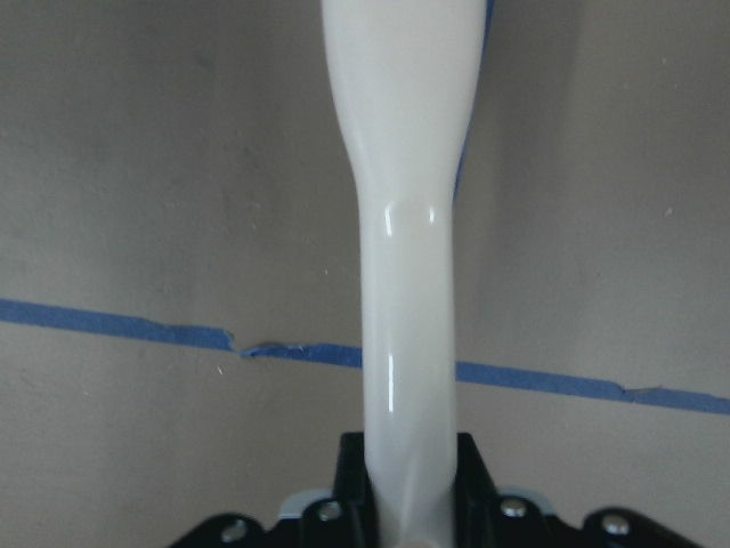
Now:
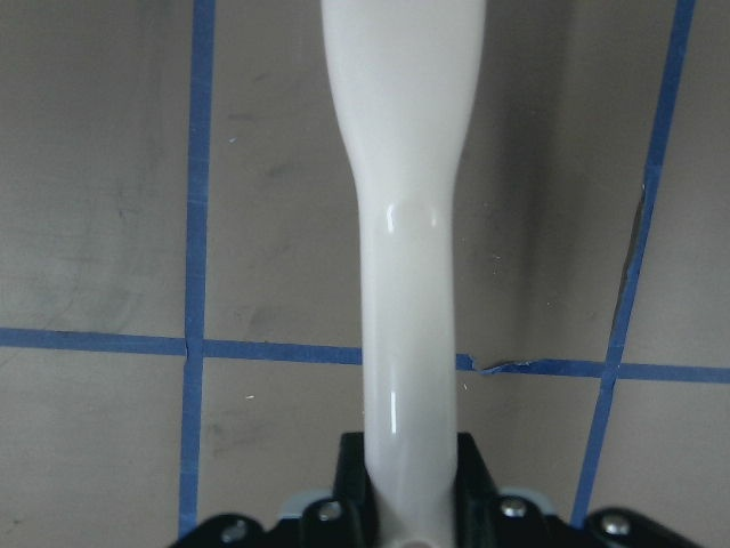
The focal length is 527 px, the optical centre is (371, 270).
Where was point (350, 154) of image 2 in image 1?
moved
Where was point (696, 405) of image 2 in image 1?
[523, 418]
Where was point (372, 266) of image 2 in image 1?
moved
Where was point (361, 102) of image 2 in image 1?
moved
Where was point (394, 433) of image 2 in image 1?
moved
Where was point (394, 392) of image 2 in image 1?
moved
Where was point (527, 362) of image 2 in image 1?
[300, 345]
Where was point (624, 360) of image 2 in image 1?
hidden
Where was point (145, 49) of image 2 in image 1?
out of view
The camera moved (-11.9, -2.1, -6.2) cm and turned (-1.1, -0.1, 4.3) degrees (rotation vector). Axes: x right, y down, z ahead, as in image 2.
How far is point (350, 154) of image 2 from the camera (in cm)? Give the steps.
Same point in image 1: it moved, so can't triangulate
Depth by eye ~ 13.8 cm
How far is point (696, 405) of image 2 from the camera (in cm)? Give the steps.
Same point in image 1: (523, 418)
Lens distortion: small
Corrected for the turn = (523, 418) rotated by (1.1, 0.1, -4.3) degrees = (533, 395)
Shift in x = 533 - 696 = -163 px
Pixels from centre = 533 - 371 = 162 px
Depth = (focal length * move right - pixels from centre * move ahead) / shift = (527 * (-11.9) - 162 * (-6.2)) / (-163) = (-6271.3 - (-1004.4)) / (-163) = -5266.9 / (-163) = 32.3 cm
